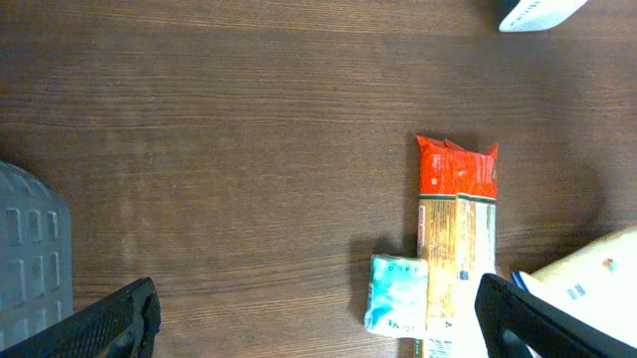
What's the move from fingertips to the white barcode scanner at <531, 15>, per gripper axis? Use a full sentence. The TCP reaches the white barcode scanner at <531, 15> after a tool-frame translation of 247 mm to the right, 81 mm up and 349 mm forward.
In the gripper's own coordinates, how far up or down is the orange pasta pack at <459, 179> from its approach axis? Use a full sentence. The up/down offset of the orange pasta pack at <459, 179> from the tool axis, in the gripper's own frame, is 73 mm down.
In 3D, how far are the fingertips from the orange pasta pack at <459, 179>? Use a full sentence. The distance from the fingertips to the orange pasta pack is 279 mm.
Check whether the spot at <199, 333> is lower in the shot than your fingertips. Yes.
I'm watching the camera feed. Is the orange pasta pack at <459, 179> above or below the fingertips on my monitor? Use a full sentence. In the photo, the orange pasta pack at <459, 179> is above the fingertips.
